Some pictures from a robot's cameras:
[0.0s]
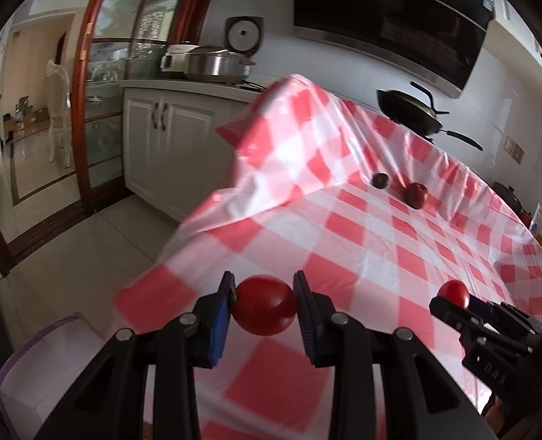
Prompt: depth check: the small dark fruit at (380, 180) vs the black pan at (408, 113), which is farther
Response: the black pan

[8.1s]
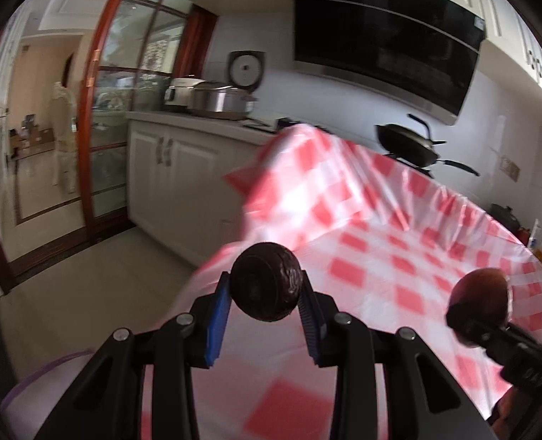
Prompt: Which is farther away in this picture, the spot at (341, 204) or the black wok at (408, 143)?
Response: the black wok at (408, 143)

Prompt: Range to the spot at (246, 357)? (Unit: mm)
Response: 153 mm

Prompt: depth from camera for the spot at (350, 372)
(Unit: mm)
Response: 49 mm

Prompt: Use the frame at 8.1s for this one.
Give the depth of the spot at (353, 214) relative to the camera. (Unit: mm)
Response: 484 mm

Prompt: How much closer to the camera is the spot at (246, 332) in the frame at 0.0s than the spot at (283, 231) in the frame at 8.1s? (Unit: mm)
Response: 147 mm

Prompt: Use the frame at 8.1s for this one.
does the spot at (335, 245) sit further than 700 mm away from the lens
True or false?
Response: false

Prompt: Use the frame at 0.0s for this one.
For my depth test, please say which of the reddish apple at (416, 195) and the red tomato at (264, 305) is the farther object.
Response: the reddish apple

